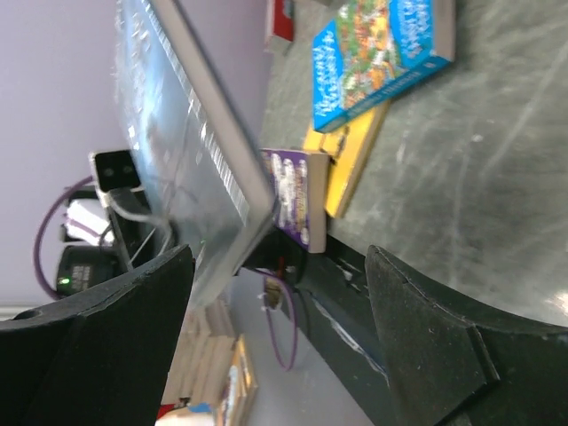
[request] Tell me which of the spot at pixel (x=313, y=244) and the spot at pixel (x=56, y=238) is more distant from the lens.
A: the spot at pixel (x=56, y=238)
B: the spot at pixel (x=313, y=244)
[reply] A: the spot at pixel (x=56, y=238)
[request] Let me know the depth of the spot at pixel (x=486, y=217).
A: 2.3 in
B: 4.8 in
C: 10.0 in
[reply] C: 10.0 in
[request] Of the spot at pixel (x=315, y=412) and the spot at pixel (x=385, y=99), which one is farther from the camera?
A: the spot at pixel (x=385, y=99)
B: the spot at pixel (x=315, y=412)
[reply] B: the spot at pixel (x=315, y=412)
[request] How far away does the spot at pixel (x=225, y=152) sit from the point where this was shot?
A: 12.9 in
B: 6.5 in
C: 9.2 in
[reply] B: 6.5 in
